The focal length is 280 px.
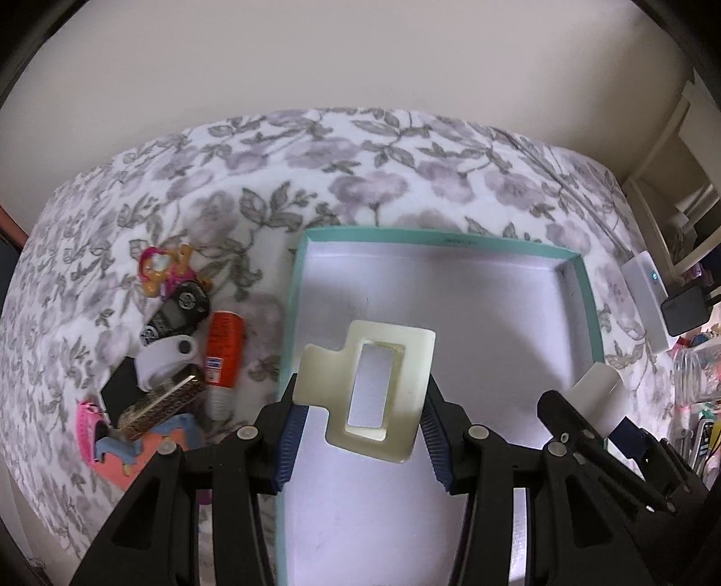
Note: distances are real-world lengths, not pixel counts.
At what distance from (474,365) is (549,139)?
386 mm

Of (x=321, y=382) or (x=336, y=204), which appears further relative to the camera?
(x=336, y=204)

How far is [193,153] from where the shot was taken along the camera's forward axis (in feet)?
0.916

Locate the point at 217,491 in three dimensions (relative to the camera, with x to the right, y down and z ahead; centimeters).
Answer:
(-3.5, 4.4, 5.0)

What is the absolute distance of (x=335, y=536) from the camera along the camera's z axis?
0.140m

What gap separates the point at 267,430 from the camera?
0.078 metres

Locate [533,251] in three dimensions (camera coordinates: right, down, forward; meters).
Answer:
(0.143, -0.048, 0.191)

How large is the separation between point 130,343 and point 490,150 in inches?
17.28

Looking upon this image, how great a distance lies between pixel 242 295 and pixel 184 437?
11.6 centimetres

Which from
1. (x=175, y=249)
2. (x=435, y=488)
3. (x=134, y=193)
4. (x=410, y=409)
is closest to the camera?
(x=410, y=409)

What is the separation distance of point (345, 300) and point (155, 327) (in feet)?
0.472

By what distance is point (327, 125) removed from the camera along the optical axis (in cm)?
28.0

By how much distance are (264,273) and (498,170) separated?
0.266 m

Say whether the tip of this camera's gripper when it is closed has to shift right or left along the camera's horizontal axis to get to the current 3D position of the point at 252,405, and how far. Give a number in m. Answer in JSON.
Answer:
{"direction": "left", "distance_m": 0.074}

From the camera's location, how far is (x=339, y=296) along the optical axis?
199mm

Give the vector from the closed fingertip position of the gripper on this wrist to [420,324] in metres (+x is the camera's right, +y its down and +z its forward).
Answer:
(0.043, -0.024, 0.061)

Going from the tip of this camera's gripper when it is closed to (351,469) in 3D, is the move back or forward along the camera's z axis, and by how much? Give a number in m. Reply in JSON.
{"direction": "forward", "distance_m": 0.027}

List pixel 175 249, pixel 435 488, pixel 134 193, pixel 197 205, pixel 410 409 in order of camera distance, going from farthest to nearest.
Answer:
pixel 134 193 → pixel 197 205 → pixel 175 249 → pixel 435 488 → pixel 410 409

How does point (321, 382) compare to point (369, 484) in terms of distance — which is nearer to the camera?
point (321, 382)

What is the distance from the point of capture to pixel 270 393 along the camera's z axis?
178 millimetres

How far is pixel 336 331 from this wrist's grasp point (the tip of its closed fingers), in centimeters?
6.5

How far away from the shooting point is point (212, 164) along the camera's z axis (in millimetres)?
266

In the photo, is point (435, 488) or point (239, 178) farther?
point (239, 178)

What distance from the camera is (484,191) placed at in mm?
239

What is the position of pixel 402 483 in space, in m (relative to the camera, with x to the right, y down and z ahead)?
(0.028, 0.113, 0.153)

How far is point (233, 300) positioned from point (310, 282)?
0.065 metres

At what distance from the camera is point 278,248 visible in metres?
0.218
